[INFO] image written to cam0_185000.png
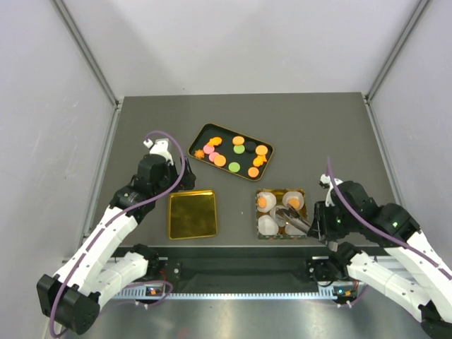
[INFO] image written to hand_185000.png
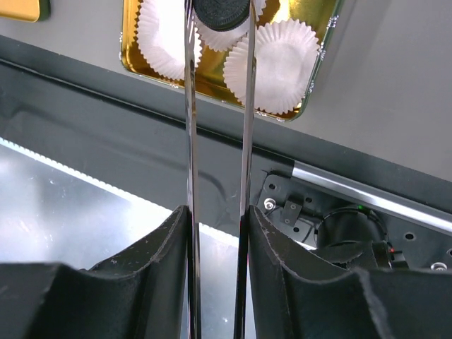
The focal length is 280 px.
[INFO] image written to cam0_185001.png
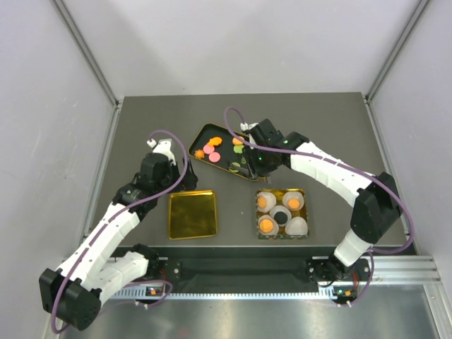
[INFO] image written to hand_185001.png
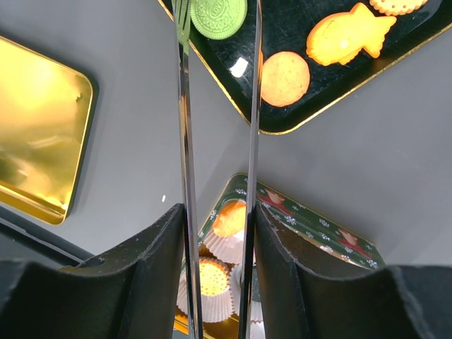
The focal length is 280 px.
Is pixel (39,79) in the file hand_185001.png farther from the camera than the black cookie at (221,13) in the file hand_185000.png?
yes

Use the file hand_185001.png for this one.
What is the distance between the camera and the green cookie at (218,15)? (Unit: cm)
21.5

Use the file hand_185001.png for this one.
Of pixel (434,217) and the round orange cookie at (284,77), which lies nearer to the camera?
round orange cookie at (284,77)

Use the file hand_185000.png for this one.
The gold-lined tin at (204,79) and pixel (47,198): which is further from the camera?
pixel (47,198)

